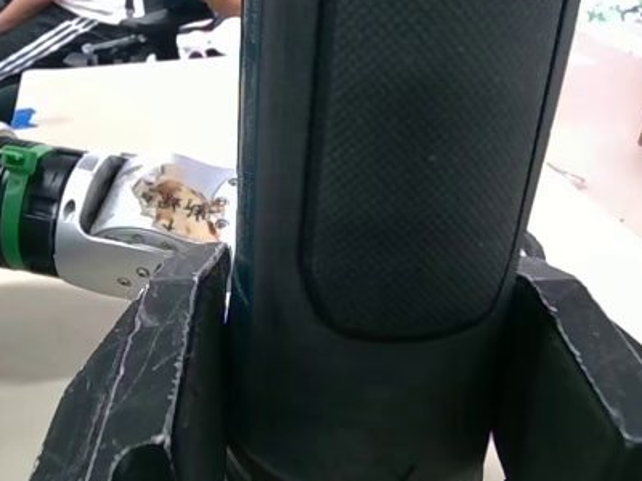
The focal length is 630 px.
sensor-to-pixel x=394, y=198 distance ... 2.5 in.
pixel x=591, y=188 farther than pixel x=329, y=462 by ... 14.3 in.
lens-to-pixel x=618, y=385 distance ... 2.5 in.
distance from camera to pixel x=414, y=345 ... 2.8 in.
camera depth of pixel x=63, y=202 ... 9.4 in.
